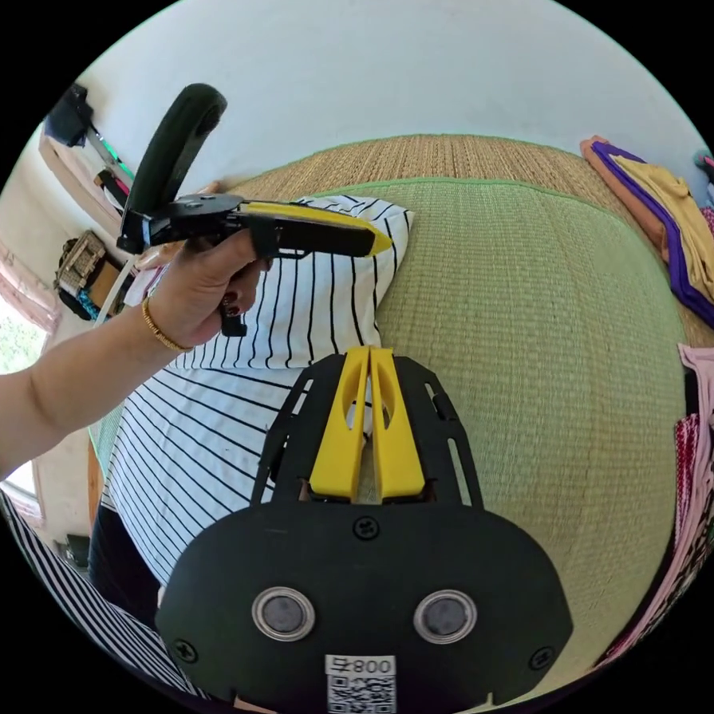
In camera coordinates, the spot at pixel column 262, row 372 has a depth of 231 mm.
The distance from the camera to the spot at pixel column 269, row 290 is 278 mm.
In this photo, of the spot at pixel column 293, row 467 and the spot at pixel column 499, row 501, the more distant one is the spot at pixel column 499, row 501.
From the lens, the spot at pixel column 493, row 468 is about 134 mm away.
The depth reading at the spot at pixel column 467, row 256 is 209 mm.
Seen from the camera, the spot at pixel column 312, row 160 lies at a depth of 456 mm.
